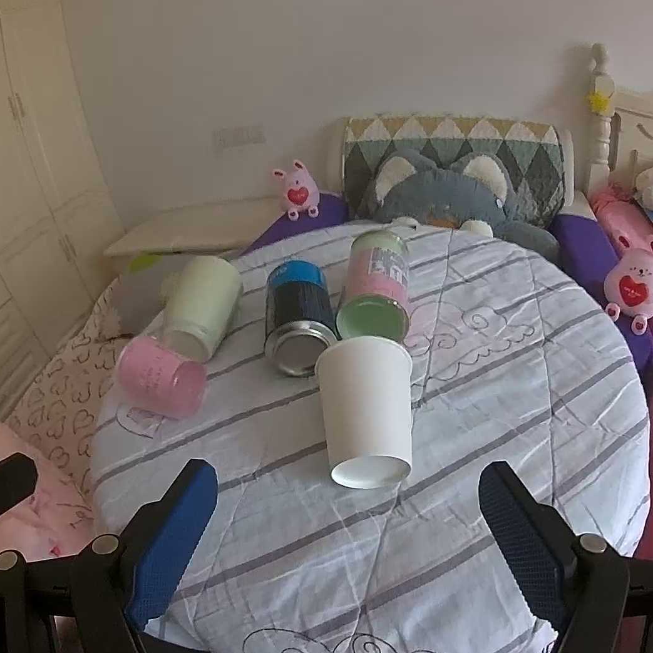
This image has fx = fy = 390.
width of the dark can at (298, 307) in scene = 60mm
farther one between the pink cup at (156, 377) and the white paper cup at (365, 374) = The pink cup
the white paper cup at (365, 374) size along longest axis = 106mm
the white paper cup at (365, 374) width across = 60mm
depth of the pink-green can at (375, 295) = 326mm
